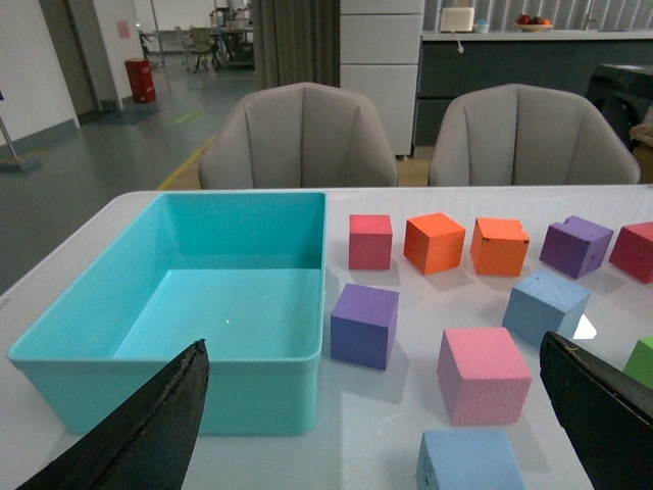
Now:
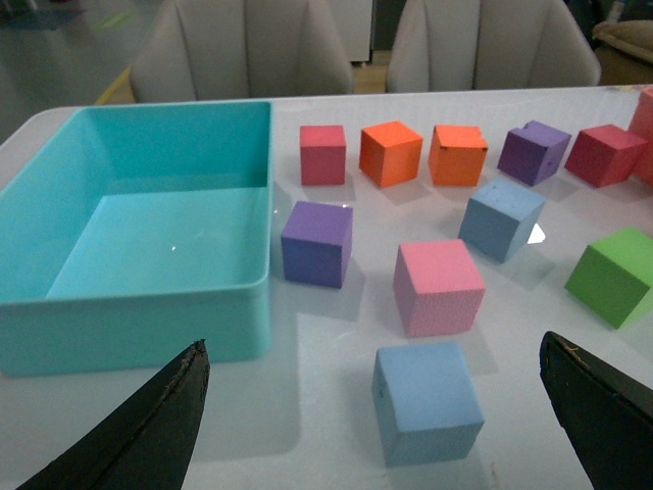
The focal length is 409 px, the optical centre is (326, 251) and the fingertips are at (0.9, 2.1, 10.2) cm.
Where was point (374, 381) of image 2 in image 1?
[419, 467]
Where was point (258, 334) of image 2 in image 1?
[305, 409]
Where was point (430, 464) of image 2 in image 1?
out of view
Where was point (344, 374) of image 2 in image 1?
[388, 458]
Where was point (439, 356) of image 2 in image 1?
[486, 445]
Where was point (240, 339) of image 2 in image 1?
[287, 413]
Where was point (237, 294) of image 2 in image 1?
[287, 367]
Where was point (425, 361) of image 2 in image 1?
[472, 449]
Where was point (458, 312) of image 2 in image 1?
[504, 402]
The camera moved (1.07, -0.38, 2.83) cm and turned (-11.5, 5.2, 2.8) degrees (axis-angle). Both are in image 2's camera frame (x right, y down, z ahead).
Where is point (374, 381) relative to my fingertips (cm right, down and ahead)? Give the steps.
Same point in image 1: (419, 467)
Lens distortion: small, but there's too little parallax to triangulate reliably
Depth by eye ≈ 30.5 cm
Right of the camera = (x - centre x) × depth / focal length = (374 - 326) × 30.5 / 409 = 3.6 cm
Down from the camera = (y - centre y) × depth / focal length = (381 - 251) × 30.5 / 409 = 9.7 cm
Offset = (right, down, depth) - fingertips = (3.6, 9.7, 30.5) - (0.9, 2.1, 10.2) = (2.7, 7.6, 20.3) cm
Between the fingers? no
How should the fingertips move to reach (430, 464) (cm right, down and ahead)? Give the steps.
Same point in image 1: out of view, so can't triangulate
Depth by eye ≈ 28.9 cm
Right of the camera ≈ 7.4 cm
Down from the camera ≈ 15.3 cm
Offset = (right, down, depth) - fingertips = (7.4, 15.3, 28.9) - (0.9, 2.1, 10.2) = (6.5, 13.2, 18.7) cm
Between the fingers? no
